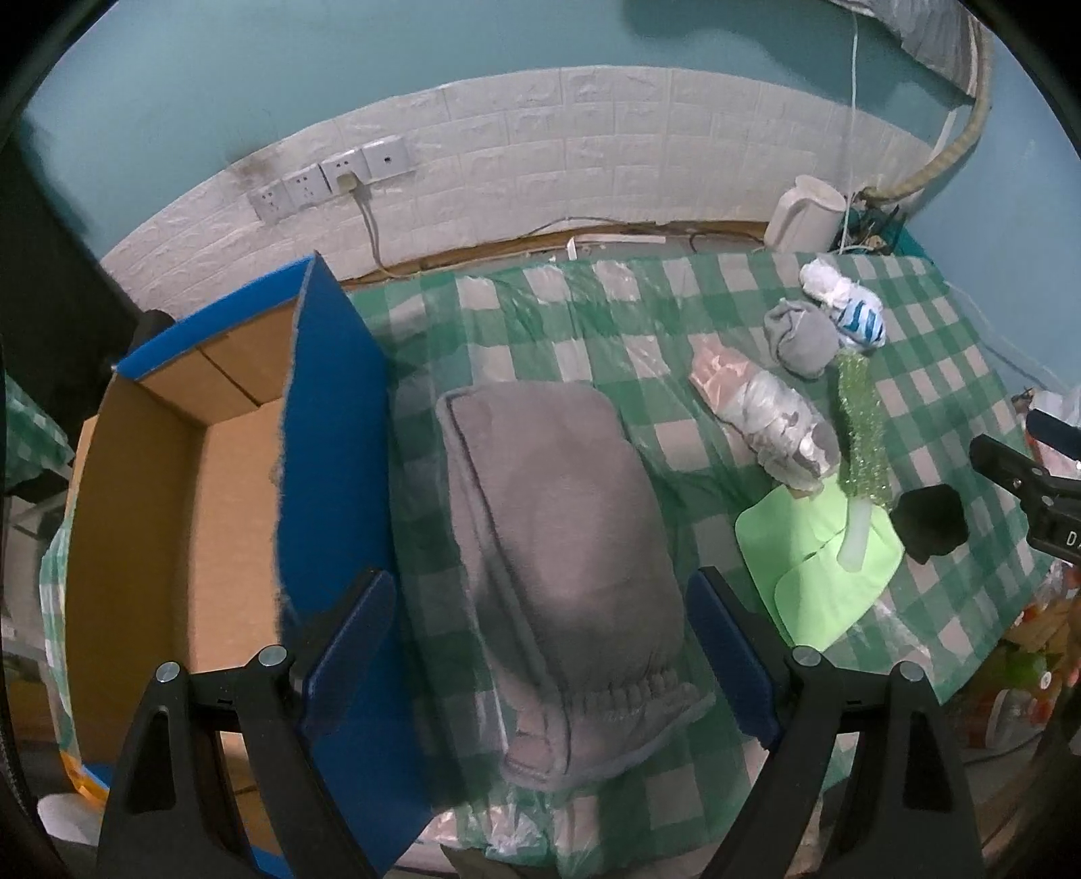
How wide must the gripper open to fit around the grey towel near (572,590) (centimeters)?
9.1 centimeters

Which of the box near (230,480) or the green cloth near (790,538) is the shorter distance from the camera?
The green cloth, it seems.

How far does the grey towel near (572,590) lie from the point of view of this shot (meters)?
That's 0.164 meters.

